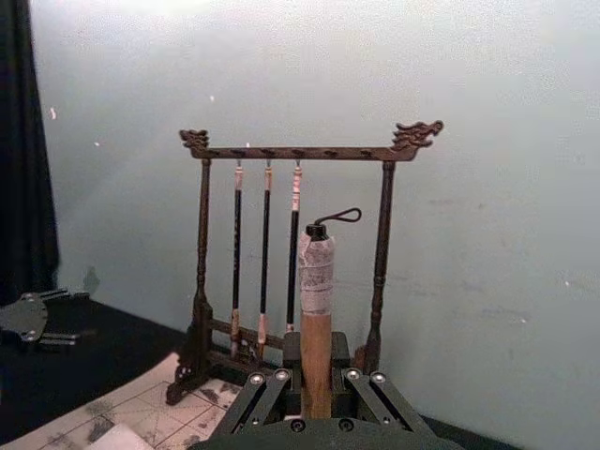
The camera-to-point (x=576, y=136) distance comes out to 388 mm.
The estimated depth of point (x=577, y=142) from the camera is 388 mm.
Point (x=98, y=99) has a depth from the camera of 813 mm.
